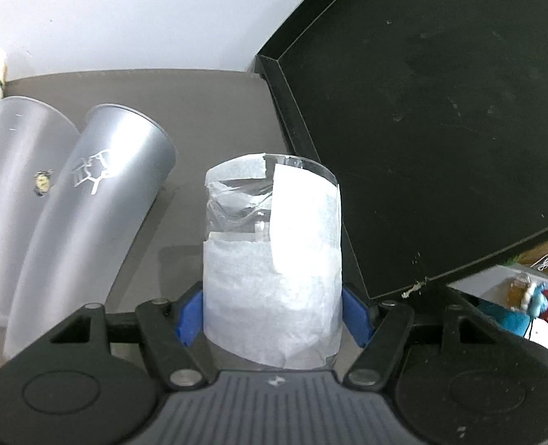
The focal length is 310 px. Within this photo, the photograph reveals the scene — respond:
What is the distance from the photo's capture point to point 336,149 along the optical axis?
13.49 inches

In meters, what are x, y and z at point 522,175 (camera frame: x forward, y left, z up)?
(0.190, -0.206, 0.039)

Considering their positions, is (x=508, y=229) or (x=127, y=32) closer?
(x=508, y=229)

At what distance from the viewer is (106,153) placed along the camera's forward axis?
181mm

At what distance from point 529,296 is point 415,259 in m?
0.124

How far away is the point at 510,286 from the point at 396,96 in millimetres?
223

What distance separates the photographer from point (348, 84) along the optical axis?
32.2 cm

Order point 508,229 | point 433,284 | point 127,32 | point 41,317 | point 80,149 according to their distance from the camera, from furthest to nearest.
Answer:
point 127,32, point 433,284, point 508,229, point 80,149, point 41,317

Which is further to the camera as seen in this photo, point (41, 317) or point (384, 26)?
point (384, 26)

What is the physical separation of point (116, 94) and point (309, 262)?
0.292 m

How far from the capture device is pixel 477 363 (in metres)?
0.060

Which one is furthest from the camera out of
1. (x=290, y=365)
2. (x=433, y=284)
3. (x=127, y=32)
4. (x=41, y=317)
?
(x=127, y=32)

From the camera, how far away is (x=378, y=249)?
11.91 inches

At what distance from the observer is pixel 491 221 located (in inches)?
8.46

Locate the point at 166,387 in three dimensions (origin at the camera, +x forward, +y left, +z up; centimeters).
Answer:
(5.8, 2.4, -3.7)

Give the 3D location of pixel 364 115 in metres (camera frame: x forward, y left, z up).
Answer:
(0.310, -0.099, 0.117)

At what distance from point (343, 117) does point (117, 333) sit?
321 millimetres

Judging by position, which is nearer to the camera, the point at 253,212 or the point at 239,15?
the point at 253,212

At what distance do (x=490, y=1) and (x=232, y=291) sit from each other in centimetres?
33.5

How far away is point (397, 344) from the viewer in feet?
0.239

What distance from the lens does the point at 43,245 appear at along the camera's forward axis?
15.7cm

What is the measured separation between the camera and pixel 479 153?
8.65 inches

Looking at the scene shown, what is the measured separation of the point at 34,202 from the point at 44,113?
0.066 m
